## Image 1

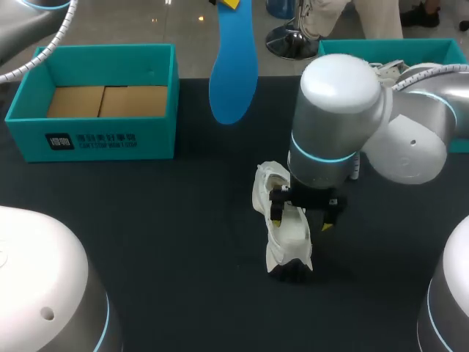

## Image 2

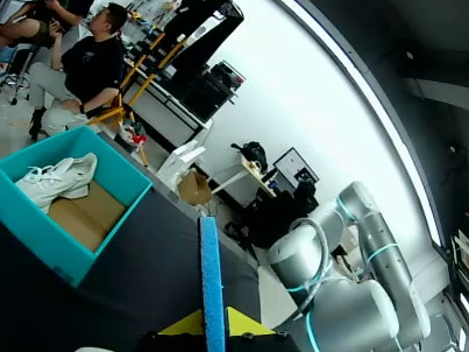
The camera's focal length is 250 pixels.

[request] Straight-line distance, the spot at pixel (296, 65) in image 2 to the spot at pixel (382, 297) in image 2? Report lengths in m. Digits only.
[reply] 3.05
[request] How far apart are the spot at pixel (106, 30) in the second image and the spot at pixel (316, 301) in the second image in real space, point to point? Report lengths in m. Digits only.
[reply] 1.77
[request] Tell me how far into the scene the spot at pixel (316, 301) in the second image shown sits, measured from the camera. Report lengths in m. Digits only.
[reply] 0.31
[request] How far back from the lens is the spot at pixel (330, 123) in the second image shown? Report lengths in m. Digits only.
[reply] 3.04
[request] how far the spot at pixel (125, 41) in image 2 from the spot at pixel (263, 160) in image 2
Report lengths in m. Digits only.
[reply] 2.41
